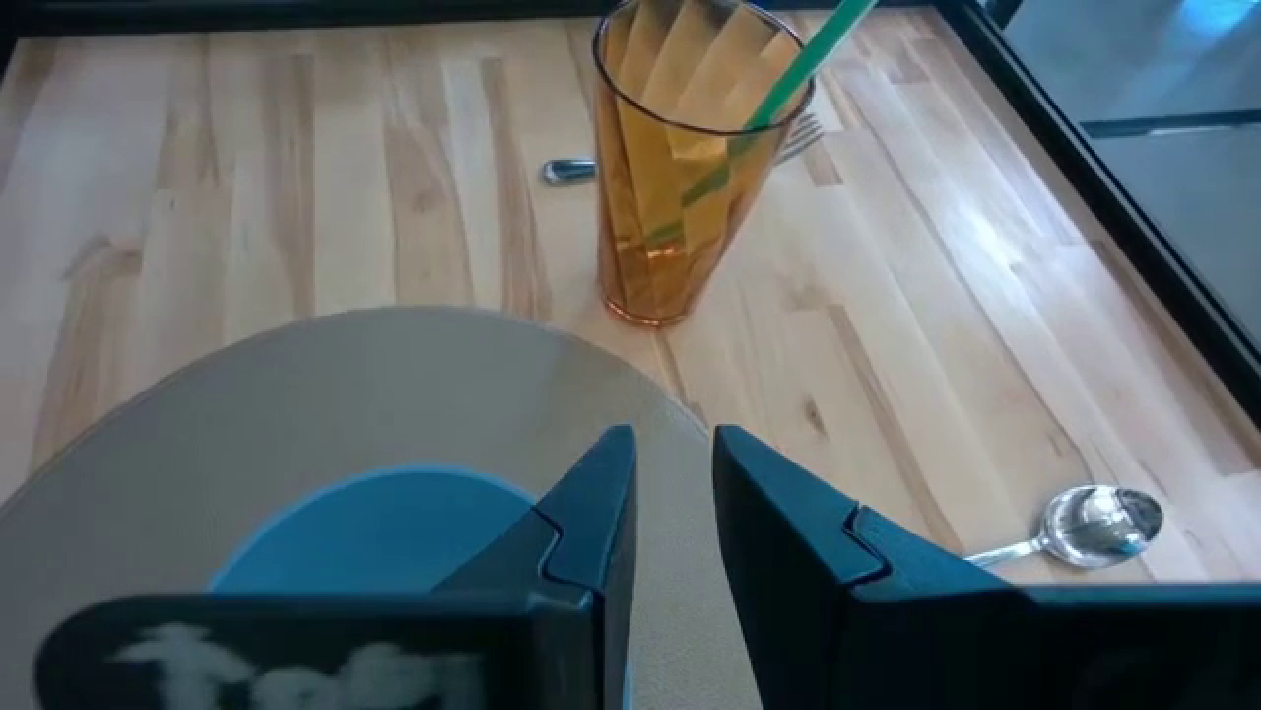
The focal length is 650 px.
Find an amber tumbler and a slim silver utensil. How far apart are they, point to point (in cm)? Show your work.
Amber tumbler: pixel (694, 56), depth ≈ 29.1 cm
Slim silver utensil: pixel (1100, 519), depth ≈ 32.5 cm
Offset in the image plane ≈ 30.5 cm
Depth offset = 32.5 - 29.1 = 3.4 cm
Distance = √(offset in the image plane² + depth offset²) = √(30.5² + 3.4²) = 30.7 cm
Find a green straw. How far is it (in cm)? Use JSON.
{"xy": [791, 87], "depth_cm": 23.8}
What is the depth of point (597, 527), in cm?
7.0
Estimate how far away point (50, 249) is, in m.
0.355
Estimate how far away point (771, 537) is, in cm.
7.9
